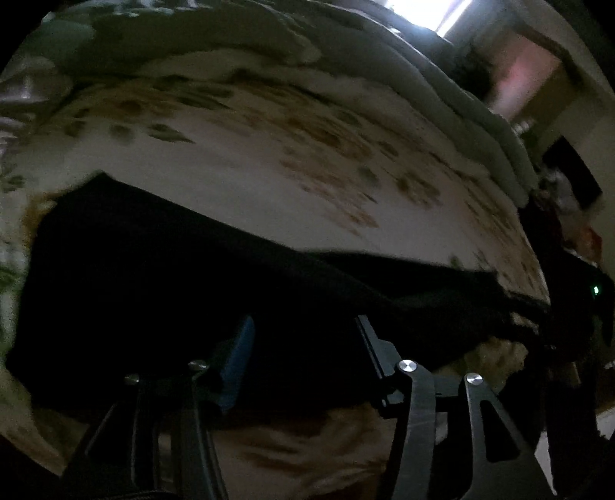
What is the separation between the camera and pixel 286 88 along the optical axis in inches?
17.70

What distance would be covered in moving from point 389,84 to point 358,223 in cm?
46.1

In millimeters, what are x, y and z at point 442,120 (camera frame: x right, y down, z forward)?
(409, -408, 516)

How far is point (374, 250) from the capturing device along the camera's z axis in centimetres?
29.3

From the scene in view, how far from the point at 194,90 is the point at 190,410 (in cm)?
49.1

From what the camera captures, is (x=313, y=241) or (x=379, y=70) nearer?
(x=313, y=241)

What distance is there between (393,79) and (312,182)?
44.1 cm

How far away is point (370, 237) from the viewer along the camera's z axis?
11.91 inches

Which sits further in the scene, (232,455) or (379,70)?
(379,70)

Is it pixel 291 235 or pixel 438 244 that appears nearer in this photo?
pixel 291 235

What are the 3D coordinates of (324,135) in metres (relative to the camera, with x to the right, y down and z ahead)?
(0.039, -0.227, 0.390)

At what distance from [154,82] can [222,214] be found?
0.39m

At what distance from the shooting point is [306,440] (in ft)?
0.53

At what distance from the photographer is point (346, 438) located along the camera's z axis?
171 millimetres

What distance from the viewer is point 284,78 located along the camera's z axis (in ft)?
1.43

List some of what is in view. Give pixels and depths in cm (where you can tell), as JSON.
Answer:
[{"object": "black pants", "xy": [192, 300]}, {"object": "rumpled quilt", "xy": [442, 85], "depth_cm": 49.7}]

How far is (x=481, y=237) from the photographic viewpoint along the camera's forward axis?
0.46 metres

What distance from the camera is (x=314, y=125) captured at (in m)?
0.40
